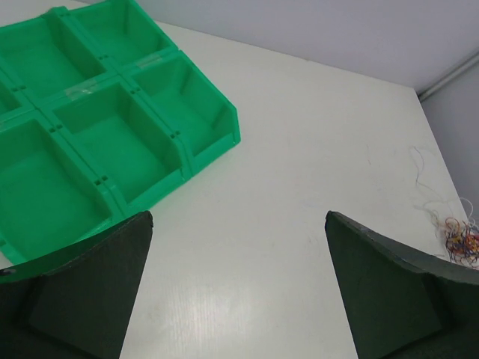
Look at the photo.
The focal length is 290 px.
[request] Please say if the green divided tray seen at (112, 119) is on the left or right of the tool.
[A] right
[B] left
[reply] B
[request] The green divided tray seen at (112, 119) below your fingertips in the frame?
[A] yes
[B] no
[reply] B
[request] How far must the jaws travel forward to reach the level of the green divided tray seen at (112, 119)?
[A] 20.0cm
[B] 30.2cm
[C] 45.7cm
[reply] B
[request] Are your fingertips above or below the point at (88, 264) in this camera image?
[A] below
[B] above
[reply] B
